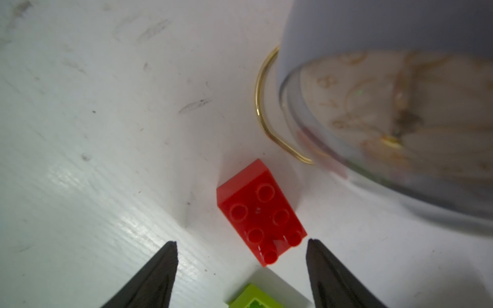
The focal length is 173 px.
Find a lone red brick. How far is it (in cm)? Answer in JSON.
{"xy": [260, 210], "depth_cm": 9.2}
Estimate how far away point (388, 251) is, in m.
0.144
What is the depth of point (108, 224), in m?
0.100
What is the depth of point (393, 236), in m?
0.142
